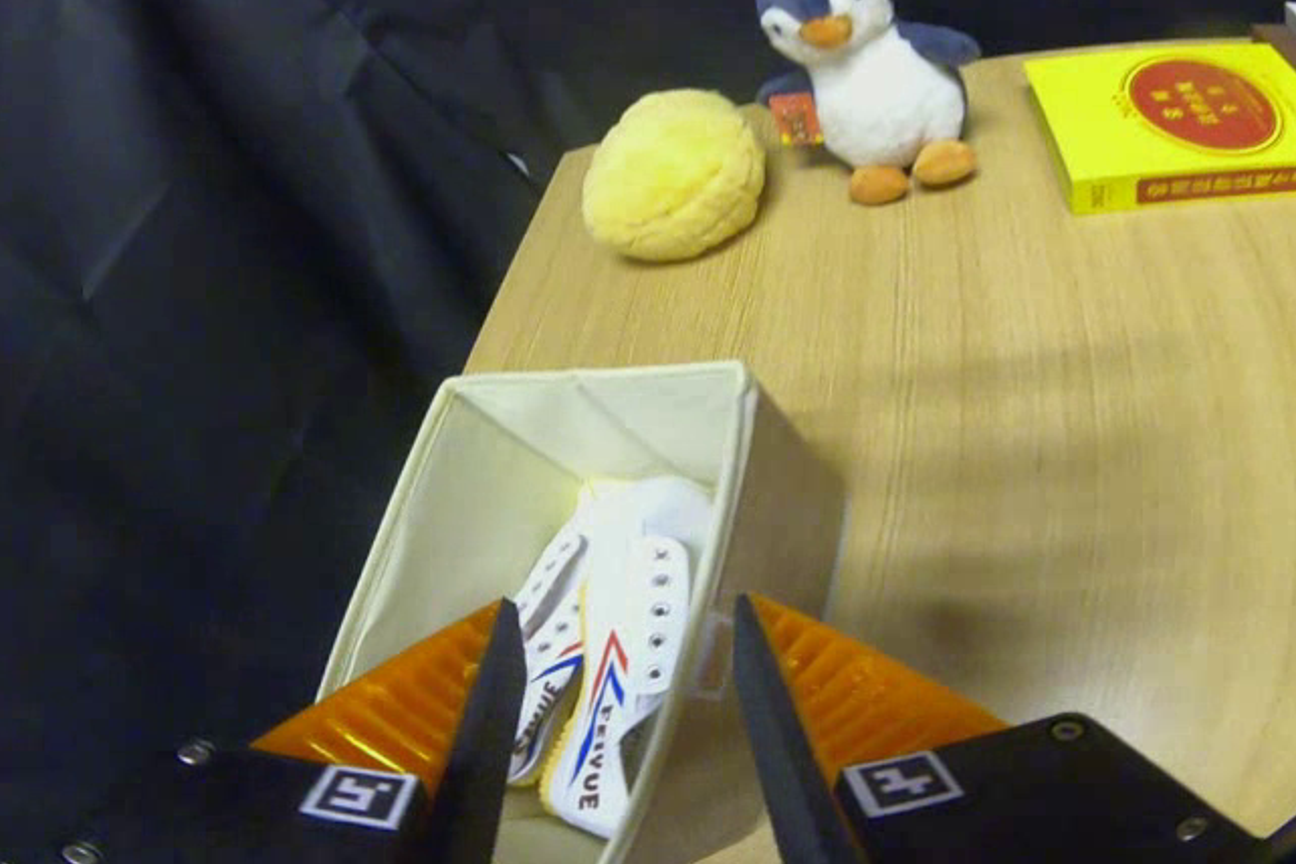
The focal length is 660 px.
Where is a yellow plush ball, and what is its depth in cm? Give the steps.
Position in the image: (675, 174)
Edges: (584, 176), (764, 176)
Apparent size = 764 − 584 = 180 px
Physical size ≈ 15.0 cm
Depth = focal length × physical size / apparent size = 660 × 15.0 / 180 = 55.0 cm
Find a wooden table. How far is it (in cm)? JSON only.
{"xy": [1119, 437], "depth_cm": 29.2}
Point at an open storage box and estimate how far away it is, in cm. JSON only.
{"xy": [786, 497], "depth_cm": 27.7}
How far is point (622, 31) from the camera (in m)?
0.793
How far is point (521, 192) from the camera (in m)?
1.116
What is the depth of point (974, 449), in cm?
34.3
